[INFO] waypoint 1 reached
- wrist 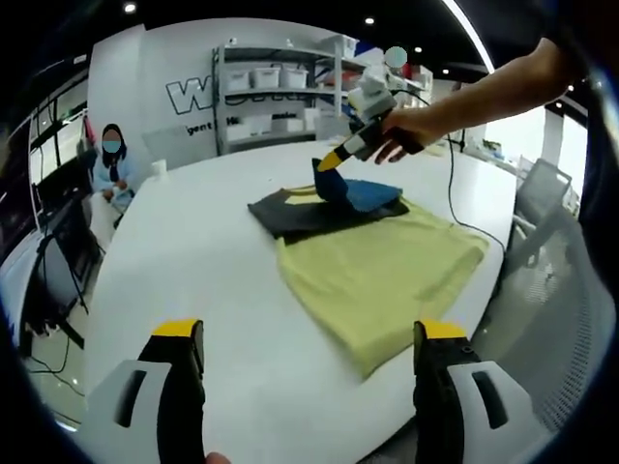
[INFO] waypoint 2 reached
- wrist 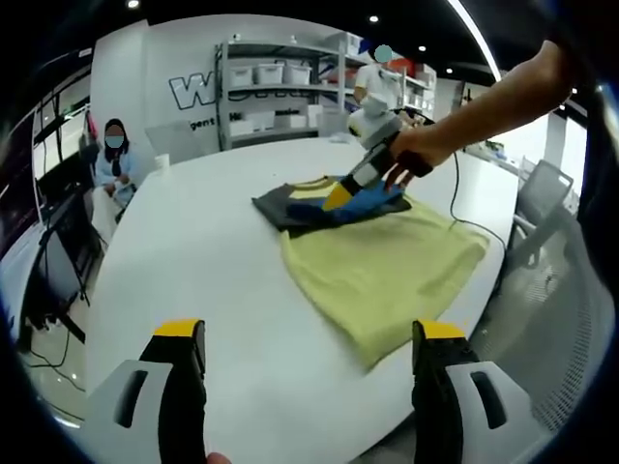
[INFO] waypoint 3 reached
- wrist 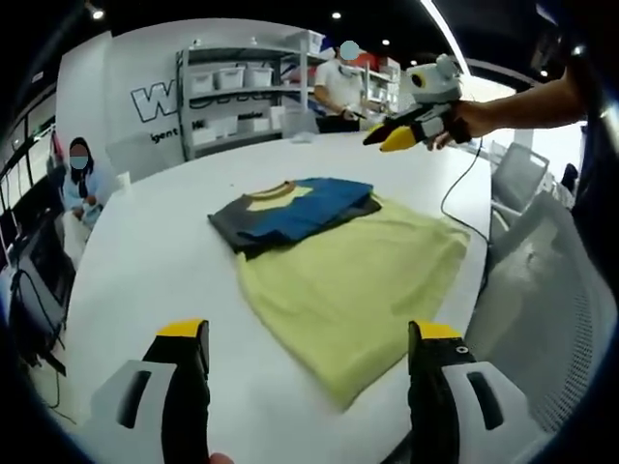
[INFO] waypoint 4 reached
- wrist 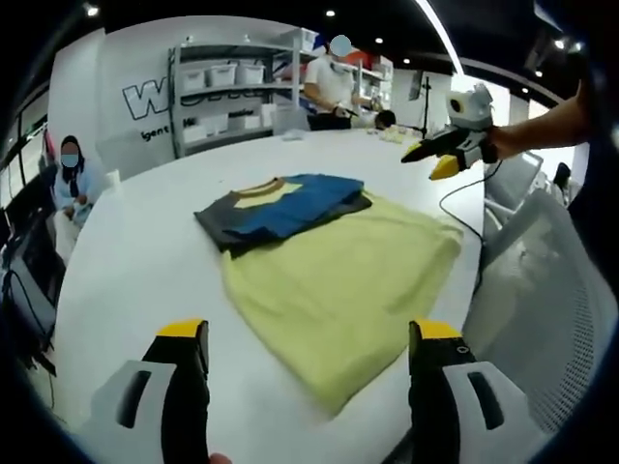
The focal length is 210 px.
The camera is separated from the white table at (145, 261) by 24.1 cm.
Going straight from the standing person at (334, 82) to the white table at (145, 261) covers 168.8 cm.
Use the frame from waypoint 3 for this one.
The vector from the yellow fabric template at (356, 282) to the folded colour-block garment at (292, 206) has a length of 21.3 cm.
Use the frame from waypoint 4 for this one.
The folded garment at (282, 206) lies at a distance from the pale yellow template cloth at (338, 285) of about 19.8 cm.
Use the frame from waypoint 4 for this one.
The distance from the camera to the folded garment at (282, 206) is 36.9 cm.
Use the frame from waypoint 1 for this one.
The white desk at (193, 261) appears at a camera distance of 27.9 cm.
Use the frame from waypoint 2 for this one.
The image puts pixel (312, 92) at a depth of 262.2 cm.
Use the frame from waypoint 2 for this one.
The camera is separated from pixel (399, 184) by 34.3 cm.
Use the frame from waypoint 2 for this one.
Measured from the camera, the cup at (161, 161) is 67.4 cm away.
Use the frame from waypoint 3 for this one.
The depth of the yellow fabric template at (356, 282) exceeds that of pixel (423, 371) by 17.5 cm.
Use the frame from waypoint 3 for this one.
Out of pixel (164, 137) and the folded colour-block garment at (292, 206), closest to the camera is the folded colour-block garment at (292, 206).
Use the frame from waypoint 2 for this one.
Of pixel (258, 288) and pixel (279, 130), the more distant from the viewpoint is pixel (279, 130).
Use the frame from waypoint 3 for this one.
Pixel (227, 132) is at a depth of 208.5 cm.
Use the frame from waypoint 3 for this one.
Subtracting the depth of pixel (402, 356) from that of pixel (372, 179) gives 40.3 cm.
